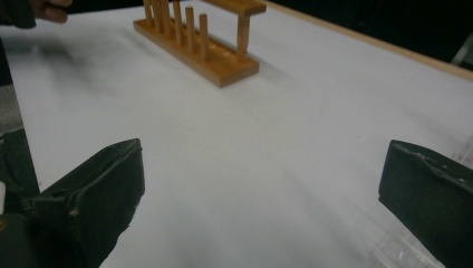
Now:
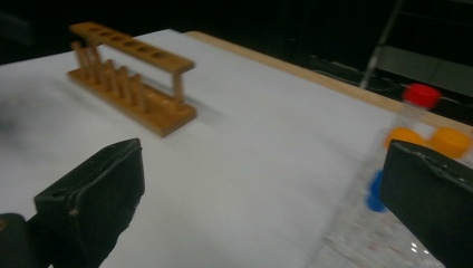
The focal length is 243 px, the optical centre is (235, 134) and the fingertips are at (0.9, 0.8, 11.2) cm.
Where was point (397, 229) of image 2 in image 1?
out of view
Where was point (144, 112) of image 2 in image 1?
[204, 60]
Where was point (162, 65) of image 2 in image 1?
[228, 4]
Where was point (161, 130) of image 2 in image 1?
[219, 78]
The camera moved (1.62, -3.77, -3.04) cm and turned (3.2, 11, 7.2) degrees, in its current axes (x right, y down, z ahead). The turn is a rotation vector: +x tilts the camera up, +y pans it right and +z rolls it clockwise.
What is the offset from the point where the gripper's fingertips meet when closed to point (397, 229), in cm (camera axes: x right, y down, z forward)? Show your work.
Same point in image 1: out of view, so can't triangulate
Depth: about 16.0 cm
Right of the camera = (x - centre x) * depth / focal length = (397 - 235) * 16.0 / 243 = 10.7 cm
Down from the camera = (y - centre y) * depth / focal length = (229 - 134) * 16.0 / 243 = 6.3 cm
From the fingertips = (right, down, depth) - fingertips = (10.7, 6.3, 16.0) - (0.9, 0.8, 11.2) = (9.8, 5.5, 4.8) cm
Between the fingers? no
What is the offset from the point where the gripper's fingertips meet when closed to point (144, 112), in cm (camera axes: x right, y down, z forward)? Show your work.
Same point in image 1: (204, 60)
Lens distortion: small
With the camera's turn undone = (204, 60) rotated by (-3.2, -11, -7.2) degrees = (147, 79)
Disparity in y = 79 - 112 = -33 px
Pixels from centre = 79 - 134 = -55 px
Depth = (focal length * move down - pixels from centre * move ahead) / disparity = (243 * (-3.77) - (-55) * (-3.04)) / (-33) = (-916.11 - 167.2) / (-33) = -1083.31 / (-33) = 32.8 cm
Right of the camera = (x - centre x) * depth / focal length = (144 - 235) * 32.8 / 243 = -12.3 cm
Down from the camera = (y - centre y) * depth / focal length = (112 - 134) * 32.8 / 243 = -3.0 cm
From the fingertips = (right, down, depth) - fingertips = (-12.3, -3.0, 32.8) - (0.9, 0.8, 11.2) = (-13.2, -3.8, 21.6) cm
Between the fingers? no
